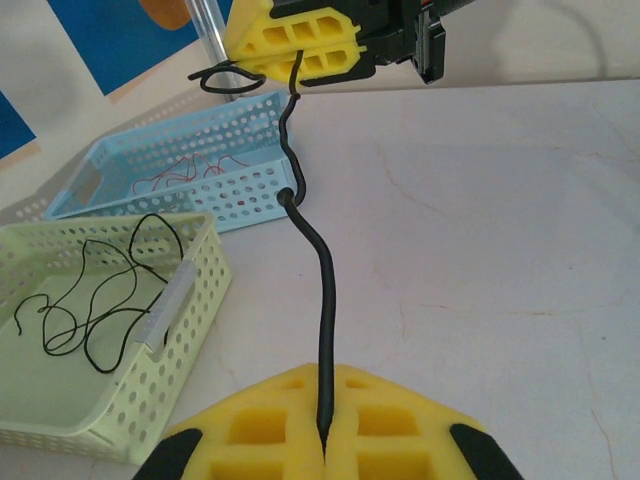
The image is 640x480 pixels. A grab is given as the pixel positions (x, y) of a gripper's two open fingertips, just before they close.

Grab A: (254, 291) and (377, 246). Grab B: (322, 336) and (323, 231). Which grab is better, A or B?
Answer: A

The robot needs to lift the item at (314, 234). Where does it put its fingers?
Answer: [[285, 286], [351, 258]]

